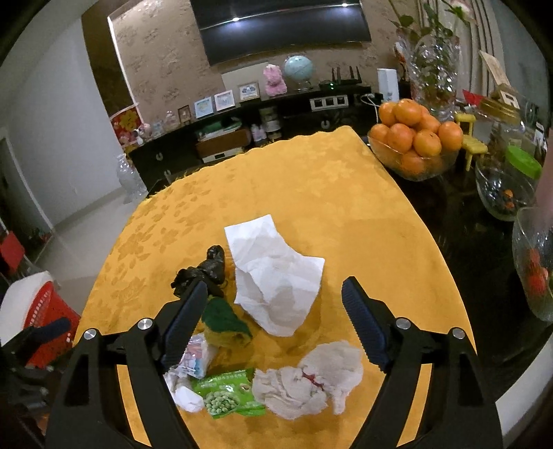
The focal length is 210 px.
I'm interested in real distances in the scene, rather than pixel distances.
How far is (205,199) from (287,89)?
114.1cm

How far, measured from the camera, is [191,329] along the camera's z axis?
8.6cm

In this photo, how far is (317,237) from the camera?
0.898 feet

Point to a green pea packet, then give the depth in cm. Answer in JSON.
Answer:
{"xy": [225, 394], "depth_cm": 13.4}

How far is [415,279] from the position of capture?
0.19 m

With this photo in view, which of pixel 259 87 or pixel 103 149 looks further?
pixel 103 149

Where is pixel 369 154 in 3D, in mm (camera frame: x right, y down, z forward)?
(200, -155, 400)

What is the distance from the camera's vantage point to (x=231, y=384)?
0.461 ft

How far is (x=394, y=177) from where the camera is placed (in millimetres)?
356

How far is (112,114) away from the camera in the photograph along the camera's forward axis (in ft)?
4.32

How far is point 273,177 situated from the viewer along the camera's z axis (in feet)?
1.40

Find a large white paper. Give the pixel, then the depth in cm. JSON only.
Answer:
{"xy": [273, 273], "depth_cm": 19.0}

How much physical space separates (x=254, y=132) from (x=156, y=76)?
102.0cm

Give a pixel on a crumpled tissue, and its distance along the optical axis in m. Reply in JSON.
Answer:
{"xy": [311, 376], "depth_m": 0.125}

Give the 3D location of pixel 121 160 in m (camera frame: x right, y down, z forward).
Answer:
(-1.384, -0.608, 1.484)

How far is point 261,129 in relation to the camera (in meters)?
1.41

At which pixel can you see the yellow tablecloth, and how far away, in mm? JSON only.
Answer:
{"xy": [311, 186], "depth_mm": 366}

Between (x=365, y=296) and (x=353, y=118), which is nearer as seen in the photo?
(x=365, y=296)

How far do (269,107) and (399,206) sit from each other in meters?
1.27

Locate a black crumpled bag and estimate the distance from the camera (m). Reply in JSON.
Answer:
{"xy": [204, 273], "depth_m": 0.218}

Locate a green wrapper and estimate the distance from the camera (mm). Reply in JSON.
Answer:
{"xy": [221, 317], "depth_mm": 178}

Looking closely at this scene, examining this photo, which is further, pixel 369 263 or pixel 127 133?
pixel 127 133

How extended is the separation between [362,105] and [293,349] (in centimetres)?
134.5
